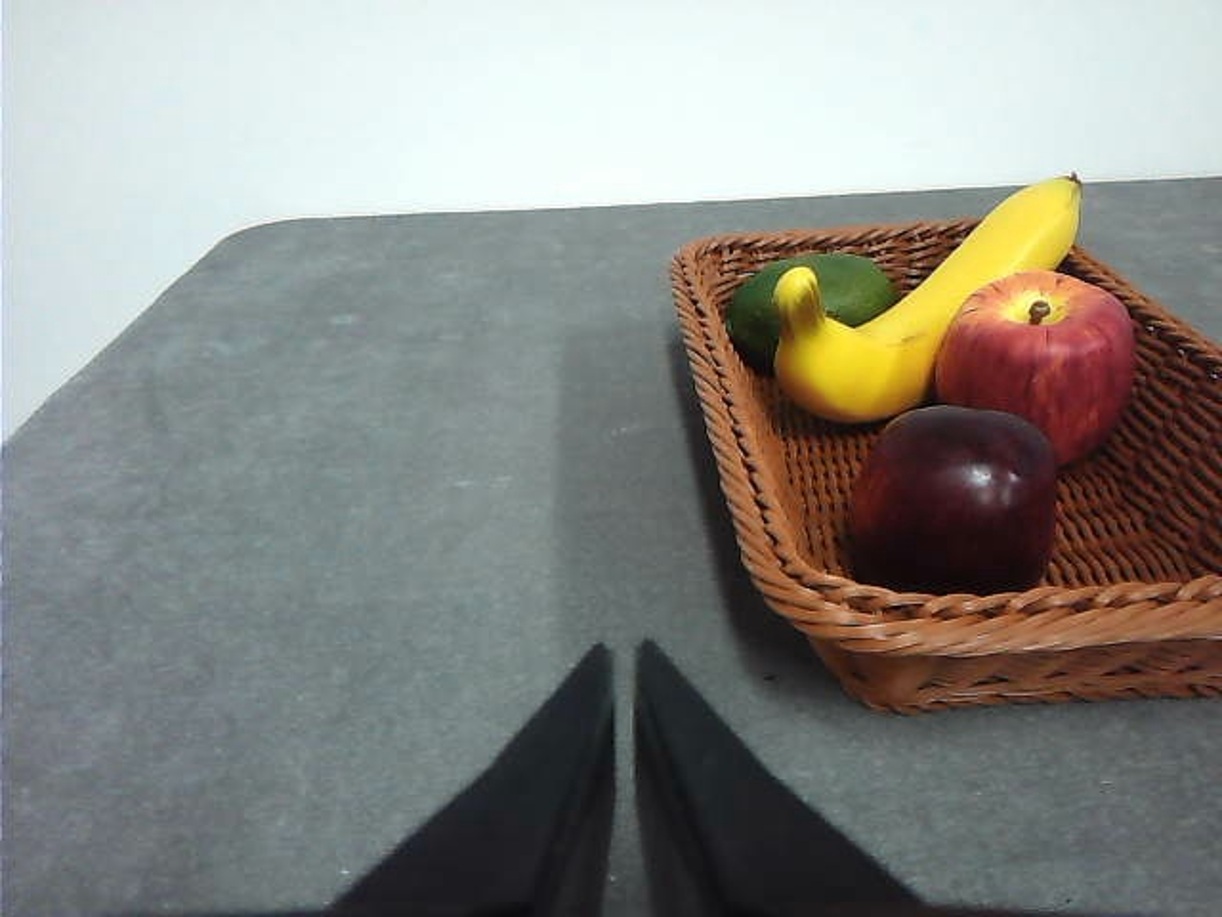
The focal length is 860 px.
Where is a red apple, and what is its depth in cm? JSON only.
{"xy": [1037, 358], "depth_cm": 30.9}
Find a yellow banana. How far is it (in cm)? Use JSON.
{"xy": [919, 316], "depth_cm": 37.0}
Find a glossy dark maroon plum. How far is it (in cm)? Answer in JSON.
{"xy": [953, 495], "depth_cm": 25.5}
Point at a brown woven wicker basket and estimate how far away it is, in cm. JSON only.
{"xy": [804, 572], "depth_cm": 22.0}
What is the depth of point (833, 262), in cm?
41.1
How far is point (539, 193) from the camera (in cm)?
69.8
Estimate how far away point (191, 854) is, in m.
0.229
